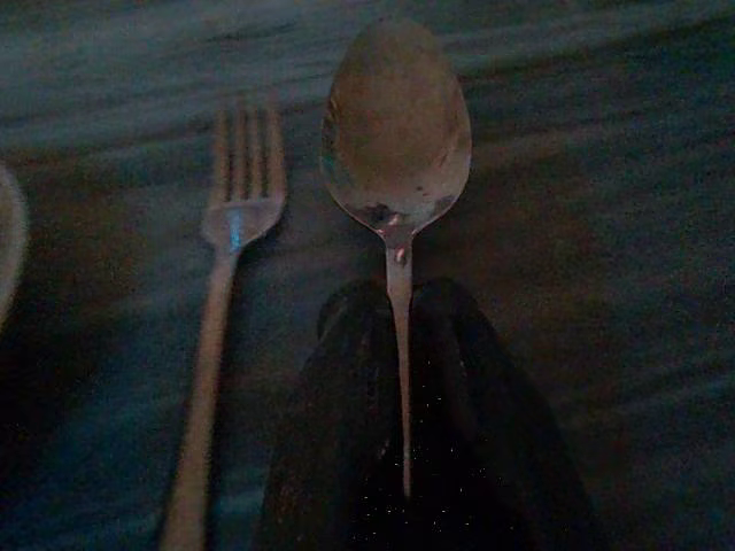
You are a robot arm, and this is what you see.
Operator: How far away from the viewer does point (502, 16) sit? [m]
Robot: around 0.168 m
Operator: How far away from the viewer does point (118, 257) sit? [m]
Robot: around 0.125 m
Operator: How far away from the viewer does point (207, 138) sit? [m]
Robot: around 0.147 m
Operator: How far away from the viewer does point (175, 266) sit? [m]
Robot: around 0.122 m
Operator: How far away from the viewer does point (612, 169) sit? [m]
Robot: around 0.131 m
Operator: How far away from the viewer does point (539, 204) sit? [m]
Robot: around 0.127 m
